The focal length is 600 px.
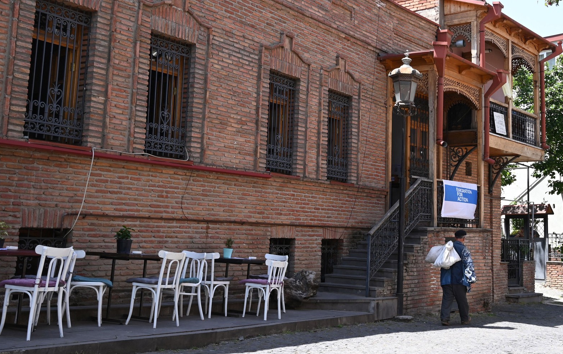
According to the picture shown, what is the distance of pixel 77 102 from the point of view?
8.49m

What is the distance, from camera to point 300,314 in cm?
978

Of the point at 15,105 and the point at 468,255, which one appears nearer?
the point at 15,105

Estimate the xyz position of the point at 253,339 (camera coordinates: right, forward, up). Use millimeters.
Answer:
(-370, 8012, -2149)

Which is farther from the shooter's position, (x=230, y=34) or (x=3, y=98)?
(x=230, y=34)

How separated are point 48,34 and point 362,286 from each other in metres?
6.97

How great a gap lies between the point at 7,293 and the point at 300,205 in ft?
21.1

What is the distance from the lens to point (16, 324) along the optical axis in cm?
671

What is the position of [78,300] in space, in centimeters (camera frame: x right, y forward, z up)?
(-271, 807, -164)

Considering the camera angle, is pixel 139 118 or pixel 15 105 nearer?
pixel 15 105

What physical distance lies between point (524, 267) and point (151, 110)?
13547mm

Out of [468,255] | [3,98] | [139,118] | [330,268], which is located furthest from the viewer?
[330,268]

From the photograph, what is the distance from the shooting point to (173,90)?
9835 mm

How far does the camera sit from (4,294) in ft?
24.0

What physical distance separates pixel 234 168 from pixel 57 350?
5.17m

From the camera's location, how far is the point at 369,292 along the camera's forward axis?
1110cm

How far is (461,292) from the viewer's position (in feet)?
35.4

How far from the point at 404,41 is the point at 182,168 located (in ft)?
25.9

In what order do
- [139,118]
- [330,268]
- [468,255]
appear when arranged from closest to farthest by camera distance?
[139,118] → [468,255] → [330,268]

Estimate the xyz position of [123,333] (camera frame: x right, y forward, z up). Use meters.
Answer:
(-1.79, 6.86, -1.78)

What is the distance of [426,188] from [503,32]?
611 centimetres

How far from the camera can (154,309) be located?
7.57 m

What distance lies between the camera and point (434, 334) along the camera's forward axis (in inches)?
377
